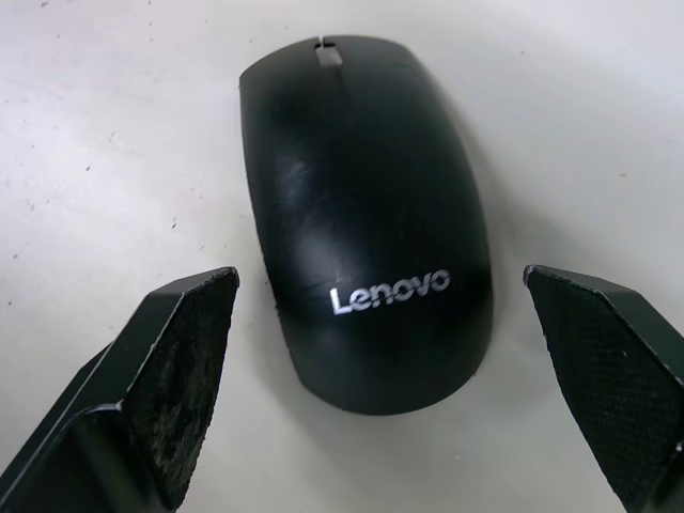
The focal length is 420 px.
**Estimate the distance from the camera to the cover at 364,218.
A: 9.8 centimeters
B: 46.3 centimeters
C: 16.4 centimeters
D: 27.6 centimeters**
A

**i need the depth for the surface at 466,267
A: 1.5 centimeters
B: 2.8 centimeters
C: 5.2 centimeters
D: 9.7 centimeters**
D

**Roughly how far is the cover at 364,218 from the surface at 655,488 in the actual scene?
A: 4.9 centimeters
B: 13.9 centimeters
C: 9.9 centimeters
D: 7.0 centimeters**
D

**Of the two, the surface at 195,455 and the surface at 500,383, which one is farther back?
A: the surface at 195,455
B: the surface at 500,383**
B

**Check whether the distance from the camera to the surface at 516,193 is below 6 centimeters.
A: No
B: Yes**
A

**Distance, the surface at 500,383 to the surface at 468,483, in centimetres?**
2.4 centimeters

**Estimate the camera's range to the surface at 122,231.
A: 11.9 centimeters
B: 25.7 centimeters
C: 17.5 centimeters
D: 37.7 centimeters**
A

**What depth would a depth sensor at the camera report for the surface at 655,488?
A: 6.0 centimeters
B: 9.8 centimeters**
A

